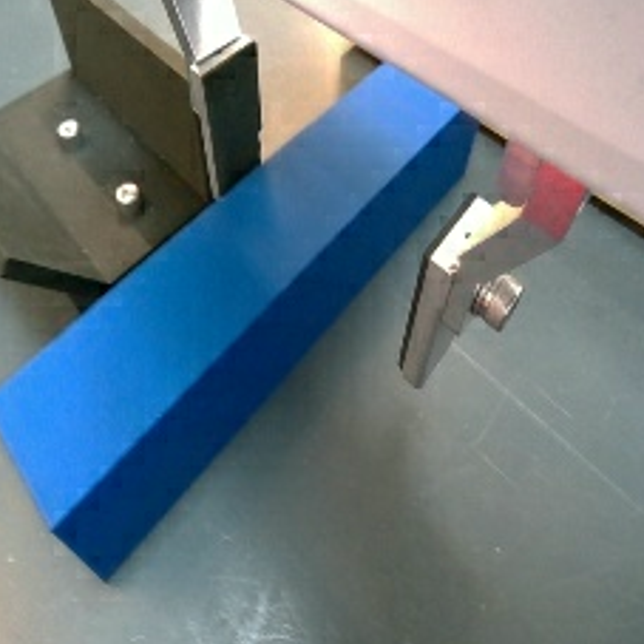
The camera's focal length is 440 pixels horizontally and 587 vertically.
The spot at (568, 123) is 10.4 cm above the work surface.
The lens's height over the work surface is 13.7 cm.
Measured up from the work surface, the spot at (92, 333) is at 3.6 cm.
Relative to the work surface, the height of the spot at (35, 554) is 0.0 cm.
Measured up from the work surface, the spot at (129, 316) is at 3.7 cm.
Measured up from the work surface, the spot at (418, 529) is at 0.0 cm.
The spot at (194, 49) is 5.8 cm above the work surface.
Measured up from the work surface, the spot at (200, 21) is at 6.3 cm.
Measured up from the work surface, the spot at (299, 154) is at 3.7 cm.
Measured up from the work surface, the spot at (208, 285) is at 3.6 cm.
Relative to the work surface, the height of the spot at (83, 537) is 2.4 cm.
